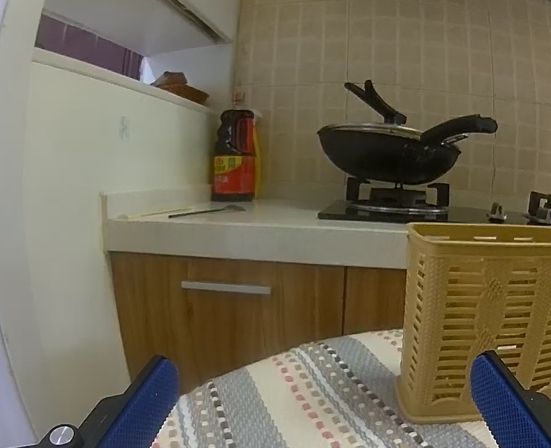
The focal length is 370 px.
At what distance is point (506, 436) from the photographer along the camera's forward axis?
6.8 centimetres

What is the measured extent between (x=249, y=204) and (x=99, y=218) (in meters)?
0.392

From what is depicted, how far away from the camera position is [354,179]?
77.7cm

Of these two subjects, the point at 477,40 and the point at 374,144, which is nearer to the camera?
the point at 374,144

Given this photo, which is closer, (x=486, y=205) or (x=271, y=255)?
(x=271, y=255)

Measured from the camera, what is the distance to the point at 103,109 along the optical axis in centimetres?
54.6

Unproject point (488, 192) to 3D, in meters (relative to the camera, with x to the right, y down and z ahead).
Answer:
(0.619, -0.103, 0.938)

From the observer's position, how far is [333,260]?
0.477m

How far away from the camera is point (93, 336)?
1.744 feet

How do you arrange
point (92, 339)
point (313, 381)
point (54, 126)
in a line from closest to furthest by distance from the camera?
1. point (313, 381)
2. point (54, 126)
3. point (92, 339)

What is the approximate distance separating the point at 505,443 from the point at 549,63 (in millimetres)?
1241

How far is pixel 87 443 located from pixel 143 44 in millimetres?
1181

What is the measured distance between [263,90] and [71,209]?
0.744 metres

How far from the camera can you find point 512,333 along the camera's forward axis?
208 mm

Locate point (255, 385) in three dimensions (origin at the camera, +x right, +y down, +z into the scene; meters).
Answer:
(-0.021, 0.139, 0.296)

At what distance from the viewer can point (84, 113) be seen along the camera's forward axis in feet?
1.643

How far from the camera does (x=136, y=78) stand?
3.821 feet

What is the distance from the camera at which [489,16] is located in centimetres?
86.6

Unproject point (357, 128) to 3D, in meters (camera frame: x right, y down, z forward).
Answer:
(0.148, -0.178, 0.649)

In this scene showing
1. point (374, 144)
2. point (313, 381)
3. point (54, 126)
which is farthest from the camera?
point (374, 144)

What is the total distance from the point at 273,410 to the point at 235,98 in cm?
99.2

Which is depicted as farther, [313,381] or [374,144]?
[374,144]

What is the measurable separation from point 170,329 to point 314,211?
0.331 m
